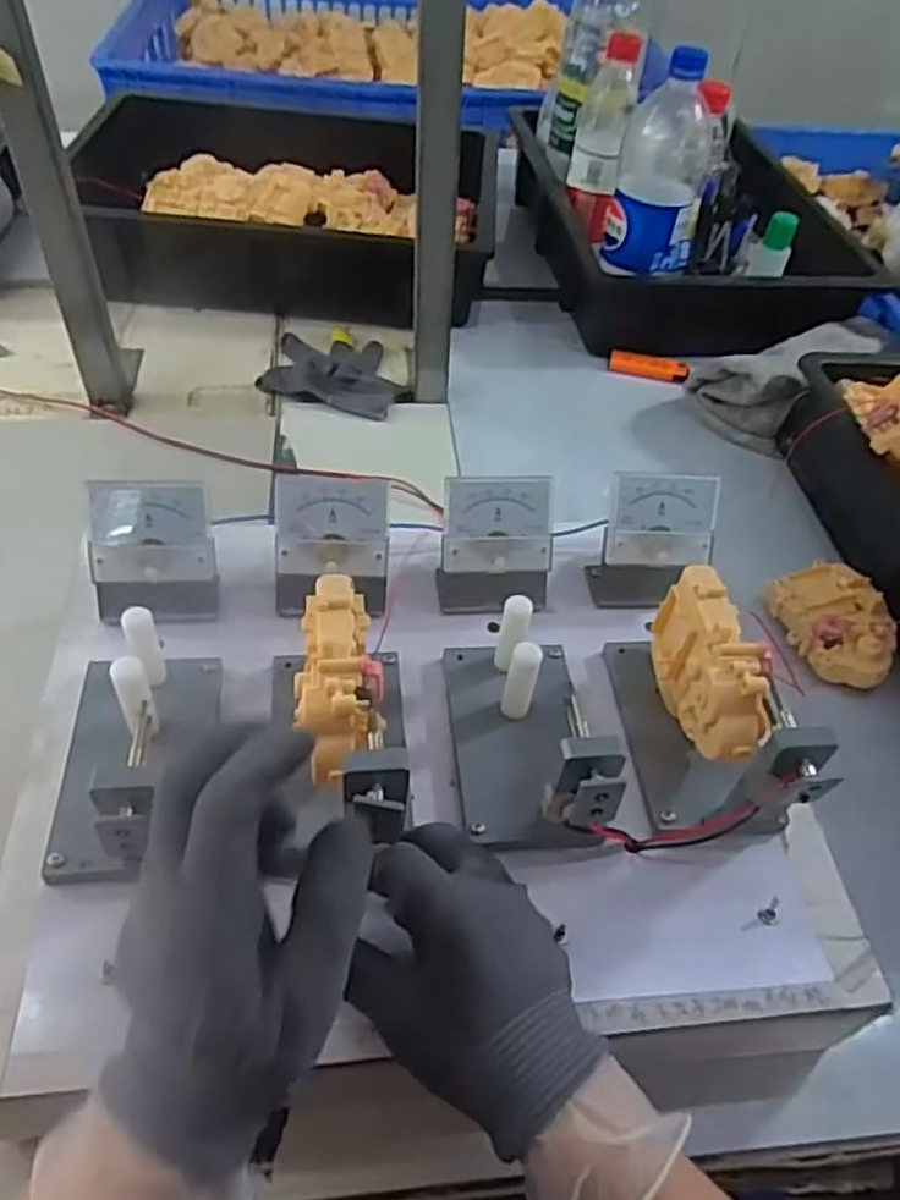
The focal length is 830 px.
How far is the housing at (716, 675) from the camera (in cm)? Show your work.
Edge pixels: (664, 599), (758, 745)
True span ~ 8.8 cm
Span in the image = sqrt((758 - 664)**2 + (745 - 599)**2) = 174 px
Depth = focal length * true span / span in the image = 830 * 8.8 / 174 = 42.0 cm
